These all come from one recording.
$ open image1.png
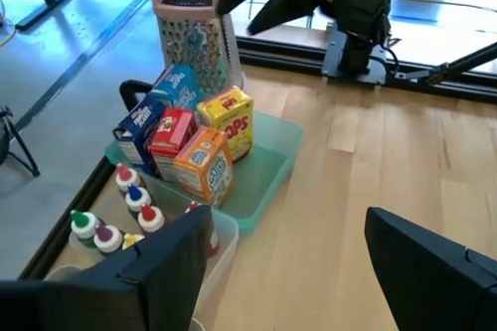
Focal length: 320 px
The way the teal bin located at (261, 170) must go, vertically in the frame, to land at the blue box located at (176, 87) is up.
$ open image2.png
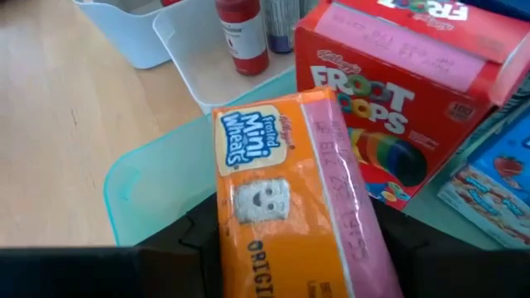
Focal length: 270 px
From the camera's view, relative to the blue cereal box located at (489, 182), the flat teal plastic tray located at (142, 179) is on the left.
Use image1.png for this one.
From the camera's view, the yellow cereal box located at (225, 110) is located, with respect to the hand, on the left.
